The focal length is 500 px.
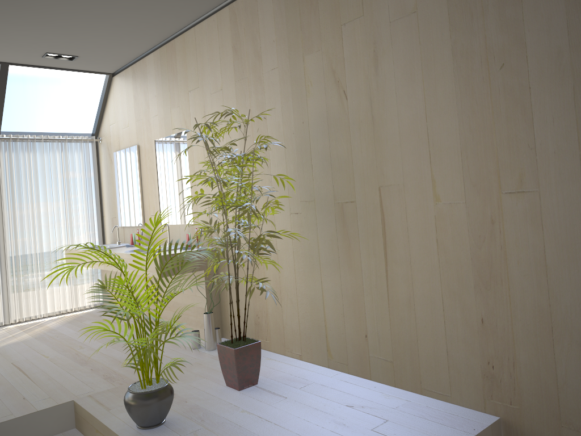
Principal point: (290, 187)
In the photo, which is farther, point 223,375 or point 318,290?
point 318,290

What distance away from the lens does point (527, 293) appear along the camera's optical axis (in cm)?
231

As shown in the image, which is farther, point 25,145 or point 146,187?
point 25,145

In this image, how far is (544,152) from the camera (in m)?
2.22

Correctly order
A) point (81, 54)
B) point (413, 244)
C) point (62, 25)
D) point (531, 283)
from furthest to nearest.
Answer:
point (81, 54), point (62, 25), point (413, 244), point (531, 283)

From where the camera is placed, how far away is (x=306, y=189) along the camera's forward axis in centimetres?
341

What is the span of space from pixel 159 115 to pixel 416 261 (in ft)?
10.5

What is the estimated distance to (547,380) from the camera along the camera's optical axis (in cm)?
226

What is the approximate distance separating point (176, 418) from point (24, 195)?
3963 mm

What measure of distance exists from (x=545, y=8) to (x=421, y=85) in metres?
0.69

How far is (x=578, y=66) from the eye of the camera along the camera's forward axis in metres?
2.11

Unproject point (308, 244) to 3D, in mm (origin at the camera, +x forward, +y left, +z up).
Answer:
(3427, -122, -389)

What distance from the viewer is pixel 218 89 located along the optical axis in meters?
4.18

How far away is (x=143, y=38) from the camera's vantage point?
187 inches

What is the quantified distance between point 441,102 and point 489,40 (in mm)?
375

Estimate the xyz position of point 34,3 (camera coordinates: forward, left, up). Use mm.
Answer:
(3776, 1922, 1384)

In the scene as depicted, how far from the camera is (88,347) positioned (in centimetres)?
435

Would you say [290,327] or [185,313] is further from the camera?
[185,313]

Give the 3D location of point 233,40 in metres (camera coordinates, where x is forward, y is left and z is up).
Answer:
(3.98, 0.45, 1.17)

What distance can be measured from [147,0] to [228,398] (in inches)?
116

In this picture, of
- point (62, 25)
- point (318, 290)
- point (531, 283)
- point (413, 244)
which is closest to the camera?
point (531, 283)

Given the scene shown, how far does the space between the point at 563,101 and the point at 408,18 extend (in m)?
0.96

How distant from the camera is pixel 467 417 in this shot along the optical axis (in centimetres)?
246
